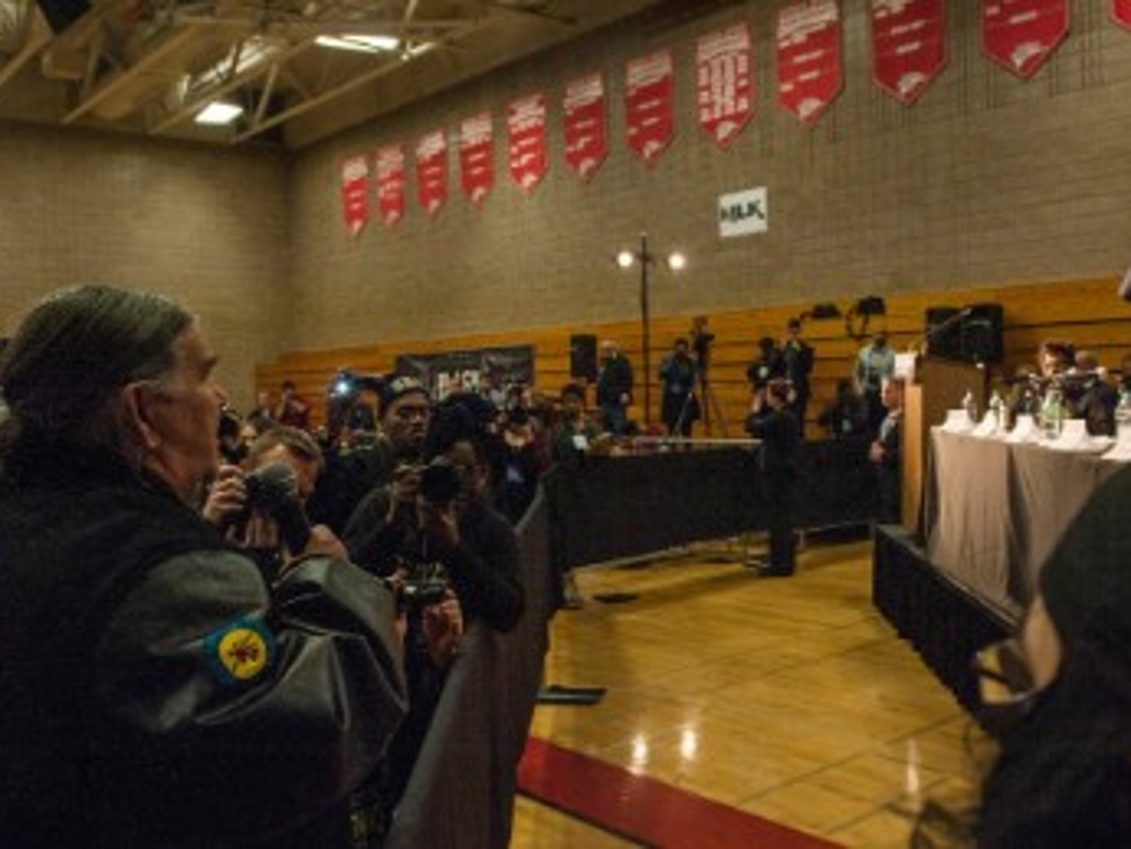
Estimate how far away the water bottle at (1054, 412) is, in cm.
432.6
